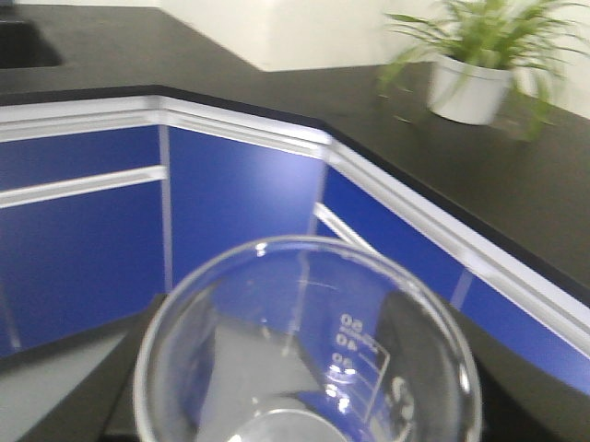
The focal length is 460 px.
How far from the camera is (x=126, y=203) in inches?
44.13

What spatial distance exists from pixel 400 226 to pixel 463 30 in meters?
0.45

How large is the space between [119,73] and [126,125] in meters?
0.12

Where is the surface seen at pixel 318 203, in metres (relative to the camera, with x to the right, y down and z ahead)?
(0.063, -0.004, 1.098)

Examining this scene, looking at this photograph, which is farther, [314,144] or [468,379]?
[314,144]

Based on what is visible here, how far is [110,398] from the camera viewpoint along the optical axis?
0.08 meters

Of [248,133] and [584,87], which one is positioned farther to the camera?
[584,87]

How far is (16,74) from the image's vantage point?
94.8 cm

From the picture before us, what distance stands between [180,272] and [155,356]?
1256mm

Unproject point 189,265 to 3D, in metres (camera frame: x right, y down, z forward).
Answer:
(-0.289, 0.168, 1.277)

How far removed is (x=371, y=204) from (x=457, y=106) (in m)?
0.32

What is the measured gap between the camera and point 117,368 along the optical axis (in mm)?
84

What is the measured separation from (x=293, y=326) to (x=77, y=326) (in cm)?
128.3

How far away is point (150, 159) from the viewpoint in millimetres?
1093

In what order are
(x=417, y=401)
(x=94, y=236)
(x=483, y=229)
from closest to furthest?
1. (x=417, y=401)
2. (x=483, y=229)
3. (x=94, y=236)

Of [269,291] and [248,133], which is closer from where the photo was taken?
[269,291]

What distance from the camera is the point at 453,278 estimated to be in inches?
31.70

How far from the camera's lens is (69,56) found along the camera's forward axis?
1.09 metres

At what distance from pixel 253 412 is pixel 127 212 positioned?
3.613 feet

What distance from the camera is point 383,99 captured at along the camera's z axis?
112.3 centimetres

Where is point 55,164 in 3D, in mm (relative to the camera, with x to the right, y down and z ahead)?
(-500, -88, 970)

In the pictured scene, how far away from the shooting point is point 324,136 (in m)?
0.99

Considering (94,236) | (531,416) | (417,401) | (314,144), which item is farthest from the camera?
(94,236)
